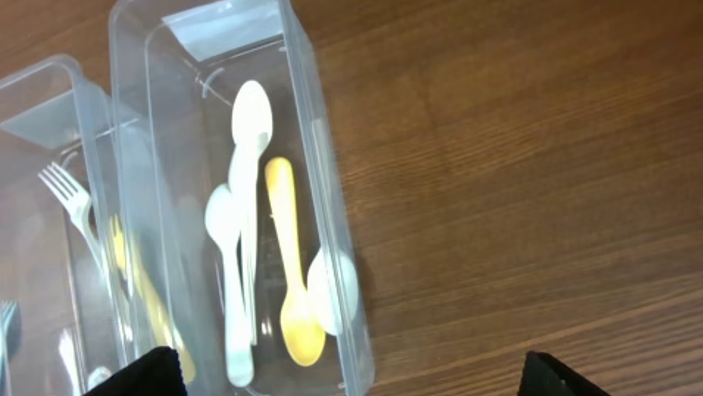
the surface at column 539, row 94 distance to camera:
0.356 meters
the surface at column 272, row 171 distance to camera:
0.382 meters
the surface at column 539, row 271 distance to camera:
0.332 meters
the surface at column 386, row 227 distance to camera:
0.366 meters
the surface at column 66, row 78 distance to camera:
0.358 meters
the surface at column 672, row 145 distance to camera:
0.326 meters
